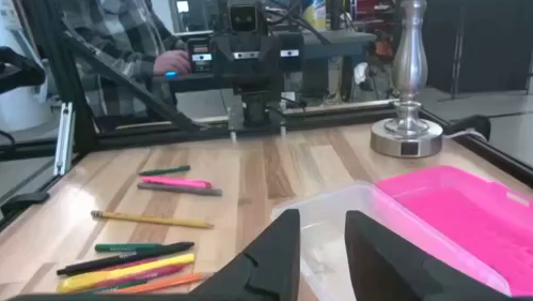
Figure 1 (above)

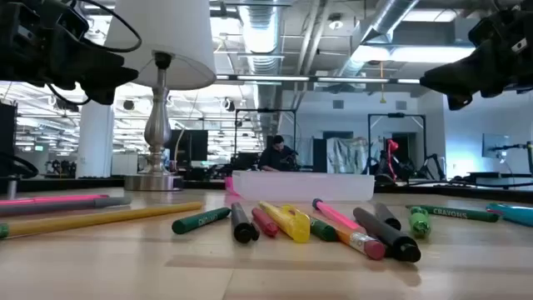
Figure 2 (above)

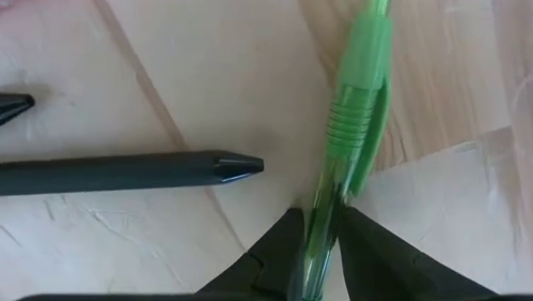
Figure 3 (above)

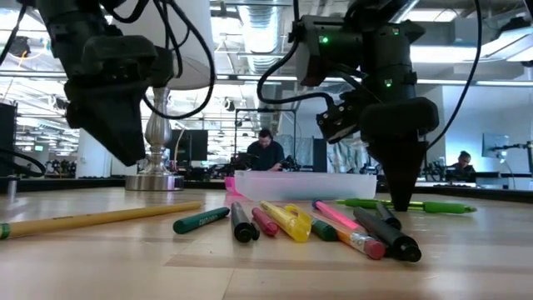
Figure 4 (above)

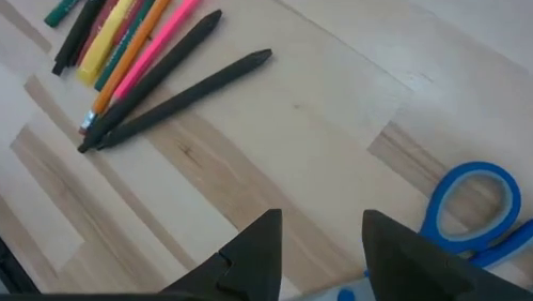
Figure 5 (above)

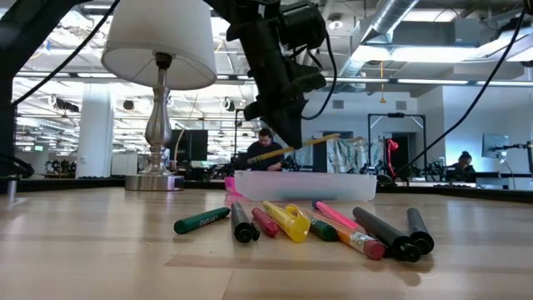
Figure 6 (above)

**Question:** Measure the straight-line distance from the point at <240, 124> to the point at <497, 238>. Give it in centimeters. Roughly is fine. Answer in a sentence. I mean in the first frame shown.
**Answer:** The actual distance between the point at <240, 124> and the point at <497, 238> is close to 54 cm.

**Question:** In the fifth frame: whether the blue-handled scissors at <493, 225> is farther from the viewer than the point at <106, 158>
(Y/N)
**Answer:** N

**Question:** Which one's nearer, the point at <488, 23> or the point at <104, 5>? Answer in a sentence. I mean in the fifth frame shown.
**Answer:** Of the point at <104, 5> and the point at <488, 23>, the one nearer the lens is the point at <488, 23>.

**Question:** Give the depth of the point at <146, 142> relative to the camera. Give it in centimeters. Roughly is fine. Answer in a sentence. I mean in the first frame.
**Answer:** The camera is separated from the point at <146, 142> by 76 cm.

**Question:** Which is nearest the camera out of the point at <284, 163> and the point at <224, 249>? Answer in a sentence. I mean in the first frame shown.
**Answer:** From the camera's viewpoint, the closer of the point at <284, 163> and the point at <224, 249> is the point at <224, 249>.

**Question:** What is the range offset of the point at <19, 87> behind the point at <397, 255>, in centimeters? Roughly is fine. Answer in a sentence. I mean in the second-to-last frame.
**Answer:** The point at <19, 87> is more remote from the camera than the point at <397, 255> by 23 cm.

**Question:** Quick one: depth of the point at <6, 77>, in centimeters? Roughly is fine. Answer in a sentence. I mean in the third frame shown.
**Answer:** The point at <6, 77> has a depth from the camera of 8 cm.

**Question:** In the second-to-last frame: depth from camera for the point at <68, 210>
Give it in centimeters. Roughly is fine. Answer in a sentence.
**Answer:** In camera coordinates, the point at <68, 210> has a depth of 27 cm.

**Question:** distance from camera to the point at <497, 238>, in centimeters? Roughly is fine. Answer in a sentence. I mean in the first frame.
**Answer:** The distance from the camera to the point at <497, 238> is 35 cm.

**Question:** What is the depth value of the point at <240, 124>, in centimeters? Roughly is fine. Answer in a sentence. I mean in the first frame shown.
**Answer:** Along the camera's viewing axis, the point at <240, 124> is 77 cm out.

